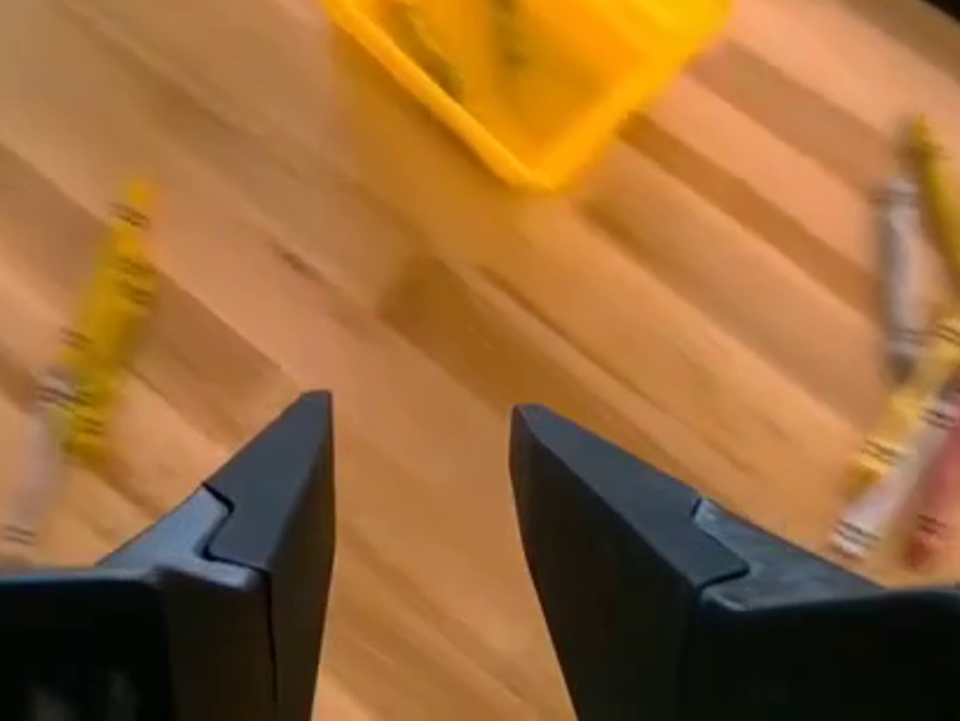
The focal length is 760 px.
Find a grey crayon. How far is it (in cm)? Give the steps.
Position in the image: (900, 193)
Endpoints: (900, 176), (904, 378)
Span in pixels = √((904 - 900)² + (378 - 176)²) = 202 px
Physical span ≈ 9.0 cm
Distance from the camera = focal length · physical span / span in pixels = 760 · 9.0 / 202 = 33.9 cm
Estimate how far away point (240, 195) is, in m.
0.35
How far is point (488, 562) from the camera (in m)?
0.32
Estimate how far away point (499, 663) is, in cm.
31.8
